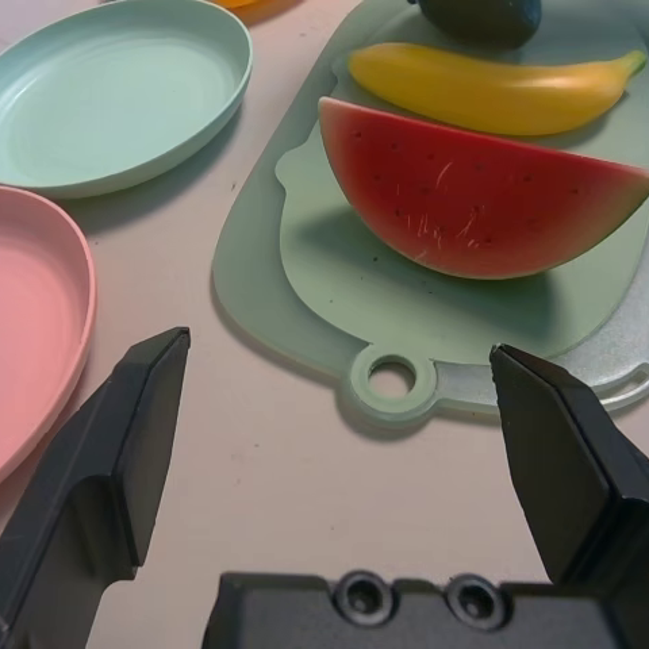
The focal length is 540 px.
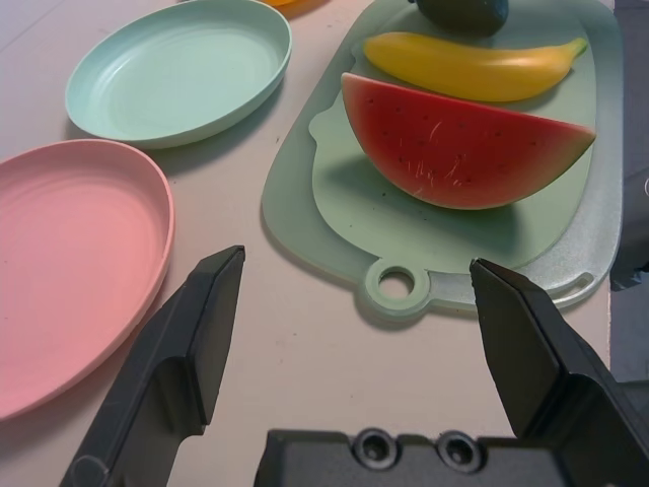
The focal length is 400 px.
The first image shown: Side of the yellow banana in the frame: right.
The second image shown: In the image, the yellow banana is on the right.
